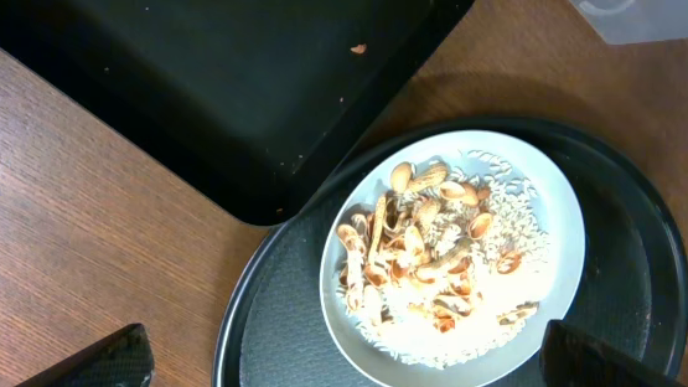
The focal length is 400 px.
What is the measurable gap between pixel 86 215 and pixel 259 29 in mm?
149

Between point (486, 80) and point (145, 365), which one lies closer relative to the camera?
point (145, 365)

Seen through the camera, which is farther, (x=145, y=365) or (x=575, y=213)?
(x=575, y=213)

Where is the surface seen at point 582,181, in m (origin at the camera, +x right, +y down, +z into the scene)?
(0.173, -0.008, 0.288)

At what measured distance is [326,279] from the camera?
255mm

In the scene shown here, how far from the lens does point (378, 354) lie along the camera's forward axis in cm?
28.3

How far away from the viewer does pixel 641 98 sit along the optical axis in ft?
0.95

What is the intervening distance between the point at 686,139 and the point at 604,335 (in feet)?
0.55

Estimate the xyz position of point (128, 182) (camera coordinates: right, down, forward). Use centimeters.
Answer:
(-12.7, -0.6, 23.7)

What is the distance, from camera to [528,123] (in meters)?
0.26

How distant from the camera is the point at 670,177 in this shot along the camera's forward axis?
0.31 metres

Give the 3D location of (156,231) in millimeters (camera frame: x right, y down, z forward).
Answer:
(-114, 23, 246)

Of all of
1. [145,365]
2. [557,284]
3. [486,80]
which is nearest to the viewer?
[145,365]

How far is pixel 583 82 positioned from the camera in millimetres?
278

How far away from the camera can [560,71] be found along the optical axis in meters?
0.27

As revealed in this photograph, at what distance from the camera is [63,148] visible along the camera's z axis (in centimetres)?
22.8

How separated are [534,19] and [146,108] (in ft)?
0.81

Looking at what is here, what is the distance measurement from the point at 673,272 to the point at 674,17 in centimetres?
20.3

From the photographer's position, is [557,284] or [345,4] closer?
[345,4]

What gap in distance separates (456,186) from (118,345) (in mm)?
216

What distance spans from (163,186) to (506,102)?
0.23 m

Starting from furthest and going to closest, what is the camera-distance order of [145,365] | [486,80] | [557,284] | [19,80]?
[557,284], [486,80], [19,80], [145,365]

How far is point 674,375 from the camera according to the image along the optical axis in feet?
1.04
